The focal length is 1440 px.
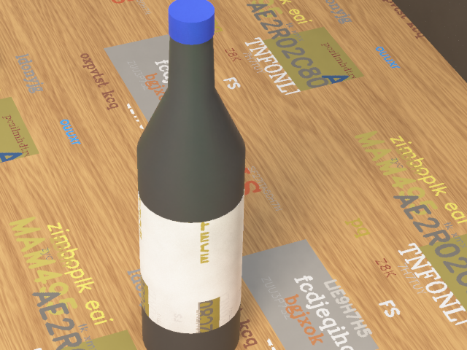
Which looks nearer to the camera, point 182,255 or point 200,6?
point 200,6

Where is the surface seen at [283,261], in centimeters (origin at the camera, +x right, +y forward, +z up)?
(4.1, 118.9, -7.1)

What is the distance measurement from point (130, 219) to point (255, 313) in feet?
0.498

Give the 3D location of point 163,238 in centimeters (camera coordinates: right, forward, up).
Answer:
(-5.0, 101.5, -4.5)

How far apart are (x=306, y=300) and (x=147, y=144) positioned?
9.42 inches

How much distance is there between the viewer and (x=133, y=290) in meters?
1.160

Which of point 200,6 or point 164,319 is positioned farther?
point 164,319

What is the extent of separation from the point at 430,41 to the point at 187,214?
0.524 meters

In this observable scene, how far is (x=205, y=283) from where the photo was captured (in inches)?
40.88

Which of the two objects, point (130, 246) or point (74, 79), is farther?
point (74, 79)

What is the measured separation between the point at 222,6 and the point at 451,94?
0.861 feet

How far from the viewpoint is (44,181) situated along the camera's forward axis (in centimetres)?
126.1

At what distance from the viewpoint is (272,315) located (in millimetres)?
1141

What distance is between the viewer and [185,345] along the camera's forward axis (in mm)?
1078

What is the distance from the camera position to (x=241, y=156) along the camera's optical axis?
3.265 feet

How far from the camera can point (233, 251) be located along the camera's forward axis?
103.7 cm

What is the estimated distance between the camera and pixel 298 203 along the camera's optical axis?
124.5 cm
